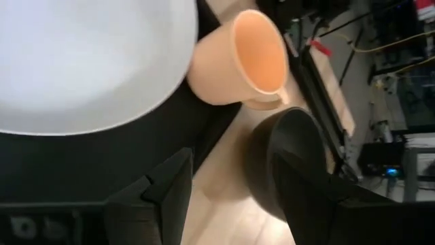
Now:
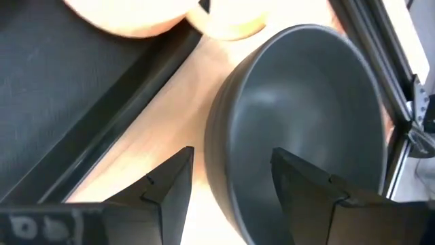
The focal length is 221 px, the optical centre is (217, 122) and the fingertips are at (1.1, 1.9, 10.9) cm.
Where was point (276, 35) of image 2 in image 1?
[283, 111]
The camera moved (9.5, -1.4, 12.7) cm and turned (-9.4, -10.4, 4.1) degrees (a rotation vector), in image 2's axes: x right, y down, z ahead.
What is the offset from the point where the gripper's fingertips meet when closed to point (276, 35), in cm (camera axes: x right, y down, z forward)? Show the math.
In image 1: (283, 111)
Lens distortion: small
With the camera's turn undone = (283, 111) rotated by (9.4, 10.4, -4.1) degrees = (330, 65)
Shift in x = 330 - 276 = 54 px
Pixels from centre = 330 - 217 = 113 px
Depth = (focal length × move right - pixels from centre × move ahead) / shift = (221 × 9.5 - 113 × 12.7) / 54 = (2099.5 - 1435.1) / 54 = 664.4 / 54 = 12.3 cm
Right of the camera = (x - centre x) × depth / focal length = (276 - 217) × 12.3 / 221 = 3.3 cm
Down from the camera = (y - centre y) × depth / focal length = (35 - 122) × 12.3 / 221 = -4.8 cm
From the fingertips = (right, down, depth) - fingertips = (3.3, -4.8, 12.3) - (1.1, 1.9, 10.9) = (2.2, -6.7, 1.4) cm
Would the fingertips close on that exact spot? no
